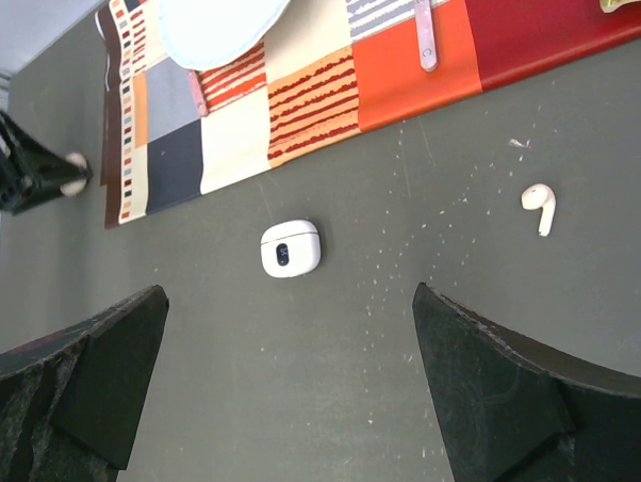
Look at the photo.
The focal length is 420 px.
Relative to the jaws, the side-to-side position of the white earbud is 0.150 m to the right.
